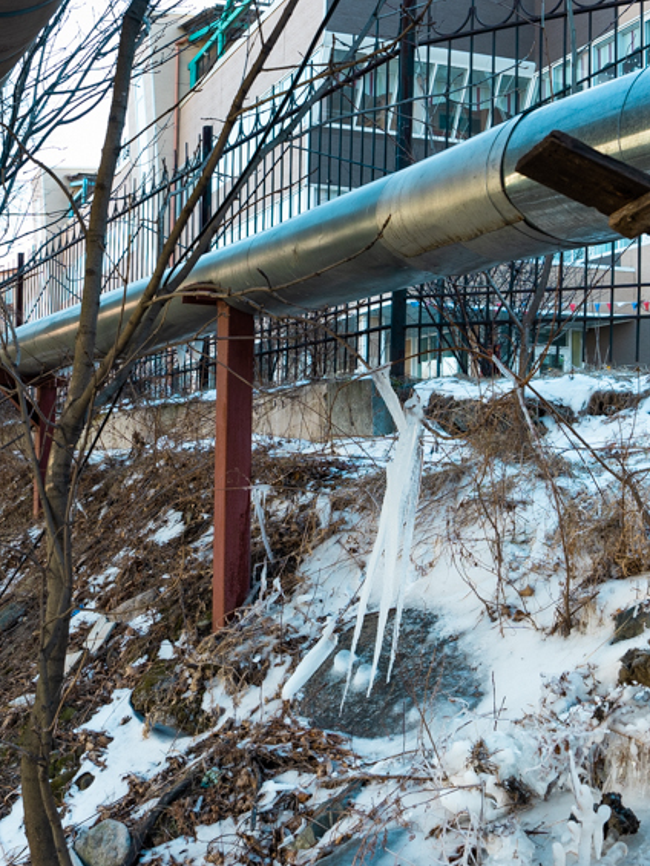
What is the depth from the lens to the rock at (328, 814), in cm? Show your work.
Edges: (361, 780), (294, 849)
Actual span across the line of sight ≈ 30.5 cm
Span in the image = √((361 - 294)² + (849 - 780)²) = 96 px
Focal length ≈ 1030 px
Distance = focal length · actual span / span in the image = 1030 · 30.5 / 96 = 327.2 cm
